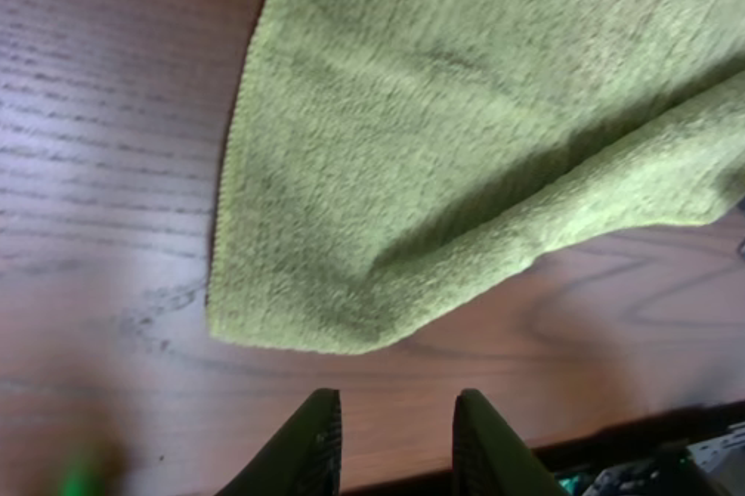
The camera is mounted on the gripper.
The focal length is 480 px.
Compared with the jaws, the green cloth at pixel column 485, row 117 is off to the right.
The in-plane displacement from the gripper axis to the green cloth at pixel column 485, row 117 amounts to 0.038 metres to the right and 0.032 metres up.
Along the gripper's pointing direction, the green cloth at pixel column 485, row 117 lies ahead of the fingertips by 0.126 metres.
